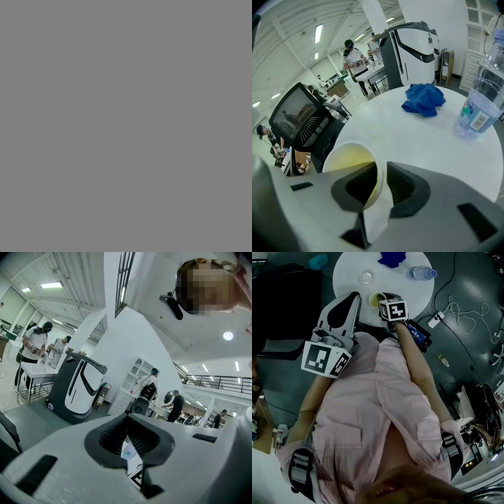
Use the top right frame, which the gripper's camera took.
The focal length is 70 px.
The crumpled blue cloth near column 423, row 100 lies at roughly 15 cm from the camera.
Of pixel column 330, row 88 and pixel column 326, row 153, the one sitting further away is pixel column 330, row 88.
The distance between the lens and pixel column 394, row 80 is 102 cm.
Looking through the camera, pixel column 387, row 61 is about 84 cm away.
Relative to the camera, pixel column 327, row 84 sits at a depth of 384 cm.
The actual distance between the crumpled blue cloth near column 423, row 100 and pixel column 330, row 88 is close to 340 cm.
